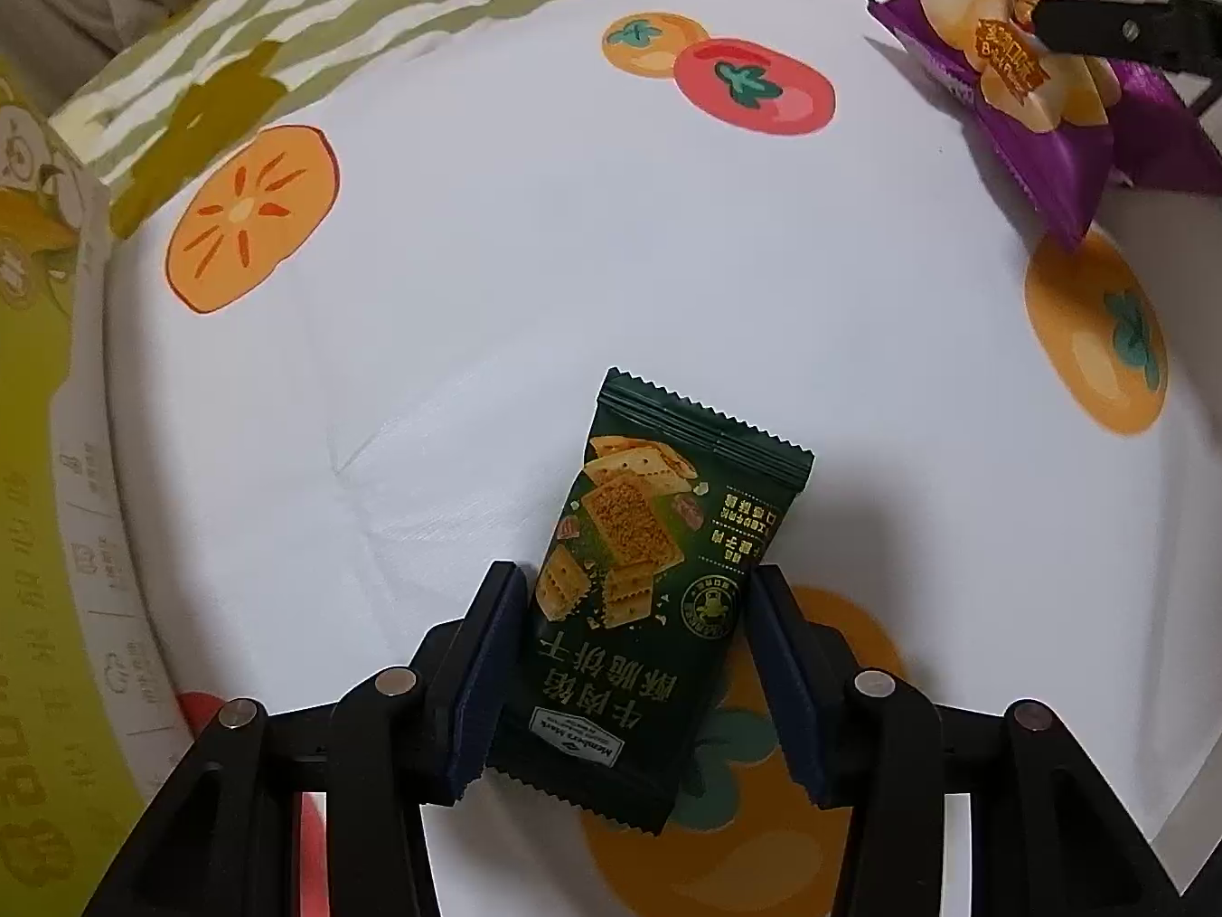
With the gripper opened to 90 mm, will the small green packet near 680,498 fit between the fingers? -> Yes
